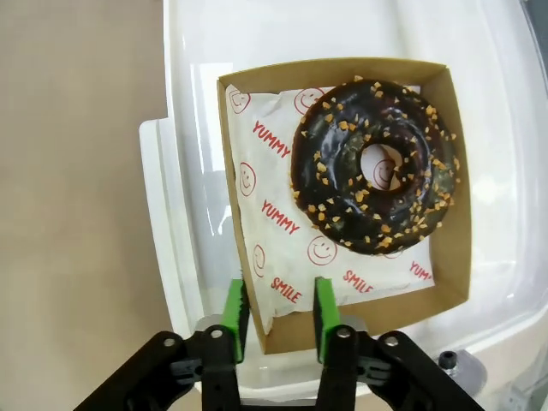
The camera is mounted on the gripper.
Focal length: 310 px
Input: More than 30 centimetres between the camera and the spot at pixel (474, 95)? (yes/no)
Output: no
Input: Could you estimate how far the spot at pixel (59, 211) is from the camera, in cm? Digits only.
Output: 16.8
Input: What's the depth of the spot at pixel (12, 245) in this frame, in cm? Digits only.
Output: 16.7
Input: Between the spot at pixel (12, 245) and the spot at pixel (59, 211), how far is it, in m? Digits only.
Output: 0.057
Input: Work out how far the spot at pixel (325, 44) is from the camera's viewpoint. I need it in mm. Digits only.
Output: 165
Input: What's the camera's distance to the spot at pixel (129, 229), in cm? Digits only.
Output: 17.3
